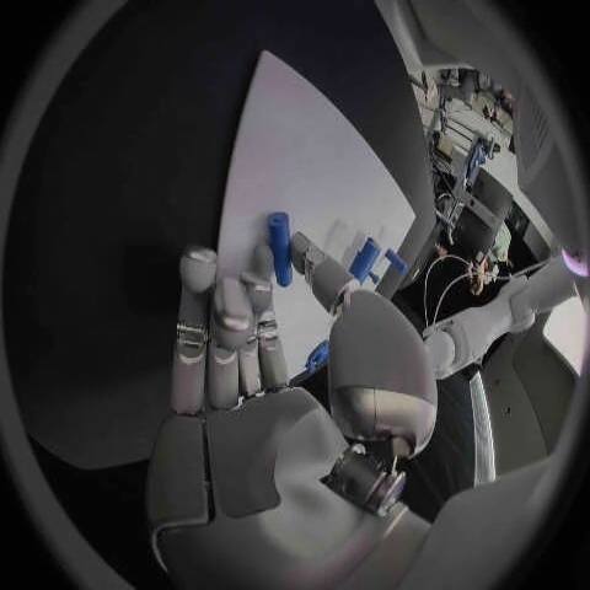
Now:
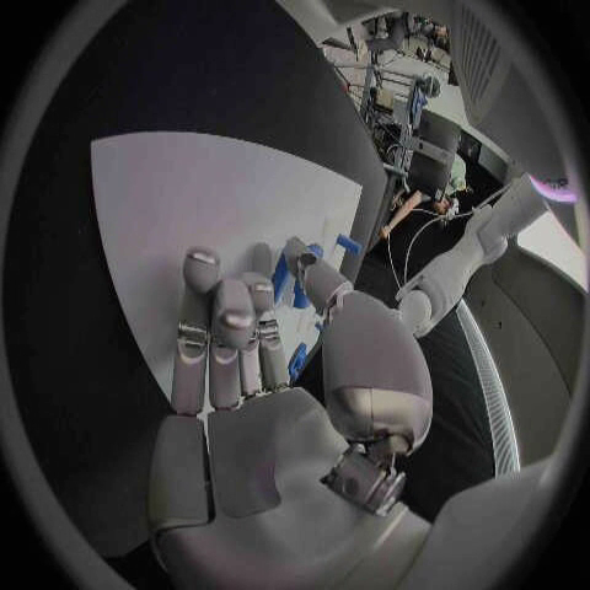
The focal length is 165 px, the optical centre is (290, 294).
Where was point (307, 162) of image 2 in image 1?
[382, 166]
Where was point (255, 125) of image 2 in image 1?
[357, 114]
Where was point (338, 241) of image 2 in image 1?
[387, 254]
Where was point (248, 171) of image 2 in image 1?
[345, 146]
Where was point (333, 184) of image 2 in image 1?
[395, 197]
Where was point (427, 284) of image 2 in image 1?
[455, 330]
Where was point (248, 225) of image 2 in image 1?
[332, 189]
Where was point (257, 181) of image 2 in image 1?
[348, 157]
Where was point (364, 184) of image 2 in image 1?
[417, 213]
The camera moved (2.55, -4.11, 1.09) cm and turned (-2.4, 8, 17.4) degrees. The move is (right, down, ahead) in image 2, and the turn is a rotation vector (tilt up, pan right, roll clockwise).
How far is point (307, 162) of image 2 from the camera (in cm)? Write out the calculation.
Same point in image 1: (382, 166)
Lens distortion: too large to triangulate
Depth by eye ≈ 14.0 cm
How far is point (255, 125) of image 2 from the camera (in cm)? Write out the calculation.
Same point in image 1: (357, 114)
Lens distortion: too large to triangulate
Depth by eye ≈ 8.4 cm
